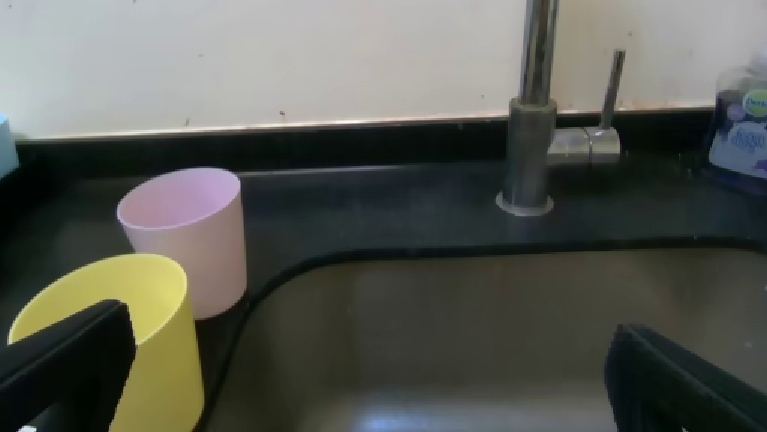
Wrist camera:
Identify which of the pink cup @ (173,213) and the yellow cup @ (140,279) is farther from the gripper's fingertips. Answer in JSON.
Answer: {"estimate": "pink cup"}
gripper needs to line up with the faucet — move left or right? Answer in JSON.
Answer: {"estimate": "right"}
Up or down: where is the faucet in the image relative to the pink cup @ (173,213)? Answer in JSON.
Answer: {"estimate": "up"}
